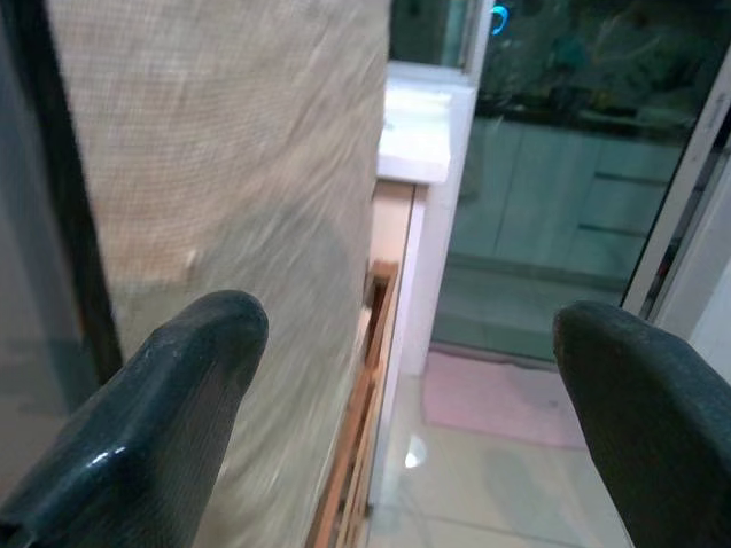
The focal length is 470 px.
distance from camera to the spot at column 91, row 61? Use cm. Around 10 cm.
Guess how far the spot at column 290, row 249 is from the lens. Use cm. Around 19 cm.
Please estimate how far the spot at column 290, row 249 lies from the spot at column 355, row 39. Use cm. Around 14 cm.
Which has the larger distance to the camera, the spot at column 335, row 233 or the spot at column 17, row 137? The spot at column 335, row 233.
Which object, the spot at column 355, row 39 or the spot at column 241, row 524, has more distance to the camera? The spot at column 355, row 39.
